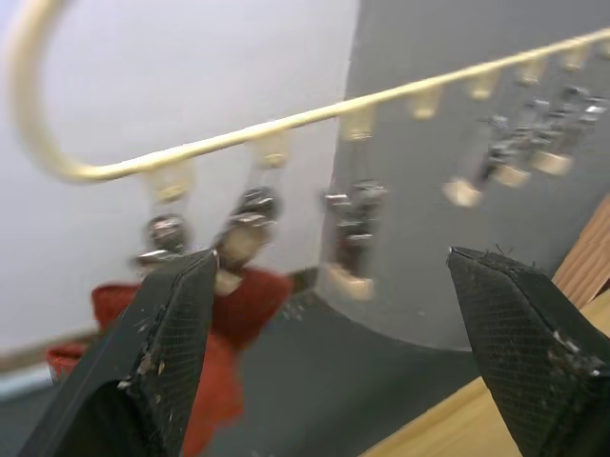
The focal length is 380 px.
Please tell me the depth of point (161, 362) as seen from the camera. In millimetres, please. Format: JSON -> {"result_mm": 64}
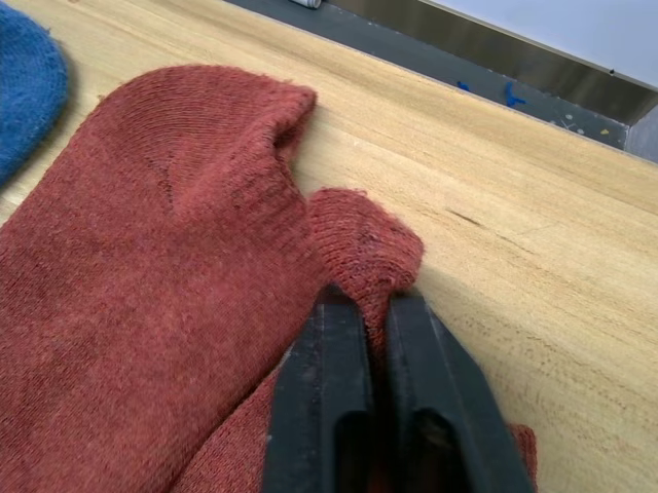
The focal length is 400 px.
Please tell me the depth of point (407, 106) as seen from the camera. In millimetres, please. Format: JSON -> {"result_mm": 161}
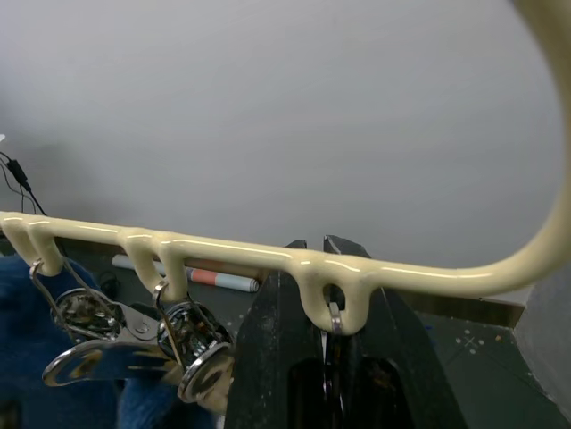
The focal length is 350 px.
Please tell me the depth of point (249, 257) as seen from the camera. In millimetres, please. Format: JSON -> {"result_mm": 71}
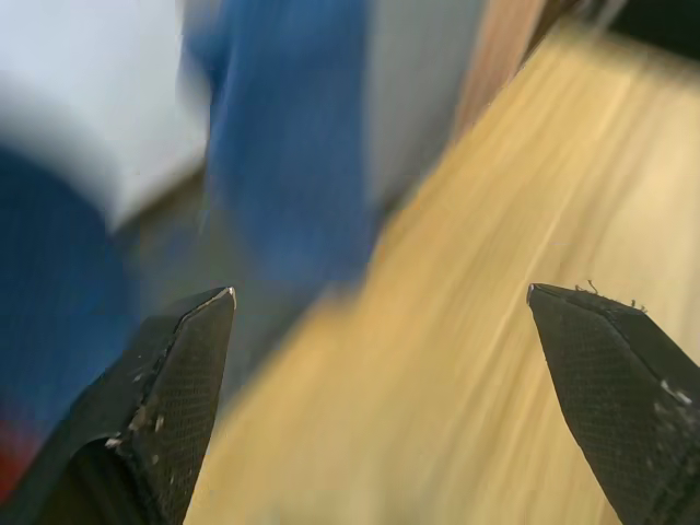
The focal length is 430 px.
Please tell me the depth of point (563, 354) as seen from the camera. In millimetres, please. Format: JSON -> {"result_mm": 90}
